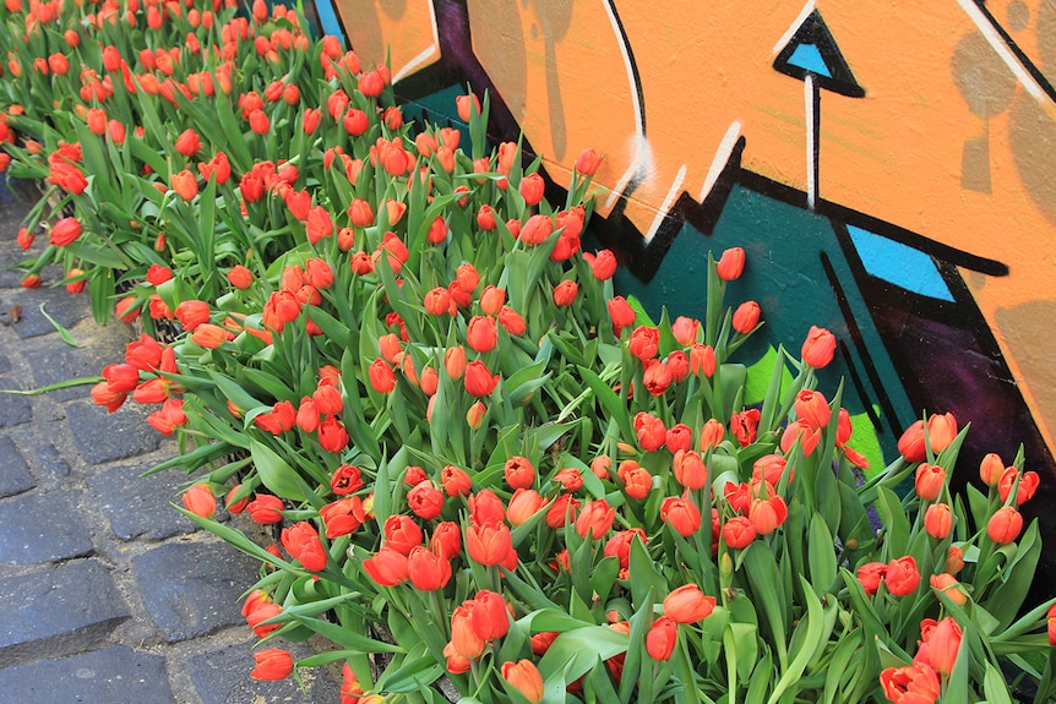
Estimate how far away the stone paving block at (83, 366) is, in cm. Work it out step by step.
Edges: (28, 358), (123, 351)
Real size ≈ 32.9 cm
Apparent size = √((123 - 28)² + (358 - 351)²) = 95 px
Focal length ≈ 990 px
Distance = focal length × real size / apparent size = 990 × 32.9 / 95 = 342.9 cm
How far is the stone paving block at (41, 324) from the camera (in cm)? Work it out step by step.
Edges: (9, 307), (82, 302)
Real size ≈ 27.1 cm
Apparent size = √((82 - 9)² + (307 - 302)²) = 73 px
Distance = focal length × real size / apparent size = 990 × 27.1 / 73 = 367.5 cm
